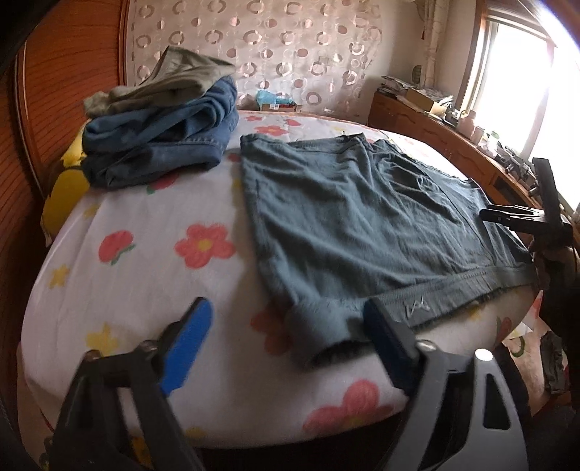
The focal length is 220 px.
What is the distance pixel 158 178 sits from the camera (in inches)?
8.01

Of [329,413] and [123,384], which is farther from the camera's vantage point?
[329,413]

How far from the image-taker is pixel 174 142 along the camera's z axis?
0.186 metres

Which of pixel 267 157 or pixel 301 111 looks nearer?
pixel 267 157

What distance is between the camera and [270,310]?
0.413ft

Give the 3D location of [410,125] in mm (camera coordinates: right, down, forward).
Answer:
(1033, -972, 1488)

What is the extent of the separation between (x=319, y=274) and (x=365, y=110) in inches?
94.31

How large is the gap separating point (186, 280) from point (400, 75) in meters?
2.657

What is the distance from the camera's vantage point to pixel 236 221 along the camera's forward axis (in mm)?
174

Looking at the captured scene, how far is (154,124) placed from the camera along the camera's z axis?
6.35 inches

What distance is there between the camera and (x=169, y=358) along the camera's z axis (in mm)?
64

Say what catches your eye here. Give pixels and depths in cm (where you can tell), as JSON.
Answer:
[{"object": "matt white flower-printed bedsheet", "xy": [145, 232], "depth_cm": 15.3}, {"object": "reddish wooden headboard", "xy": [65, 91]}]

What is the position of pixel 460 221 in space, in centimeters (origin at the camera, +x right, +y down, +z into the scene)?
(22.4, -2.4, 22.4)

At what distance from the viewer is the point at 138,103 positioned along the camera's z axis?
149mm

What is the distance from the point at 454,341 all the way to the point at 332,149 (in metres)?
0.279

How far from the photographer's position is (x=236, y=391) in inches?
3.50

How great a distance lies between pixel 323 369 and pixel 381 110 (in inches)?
93.30

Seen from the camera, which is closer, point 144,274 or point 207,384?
point 207,384
